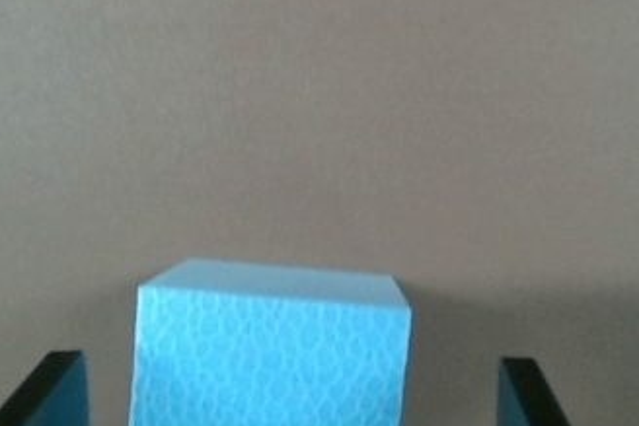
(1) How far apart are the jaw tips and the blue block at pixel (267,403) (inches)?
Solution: Distance is 0.4 in.
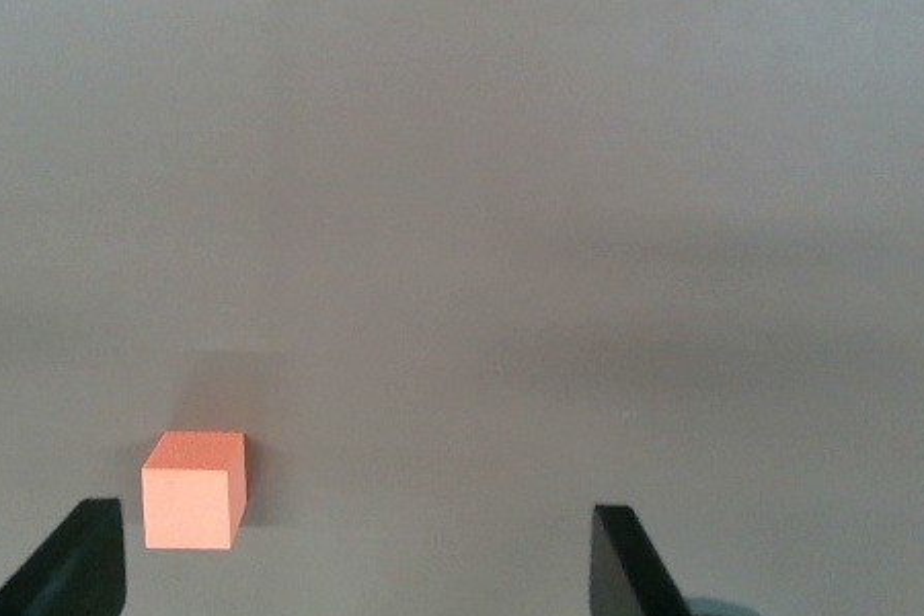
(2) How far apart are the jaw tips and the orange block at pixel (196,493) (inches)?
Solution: Distance is 17.1 in.
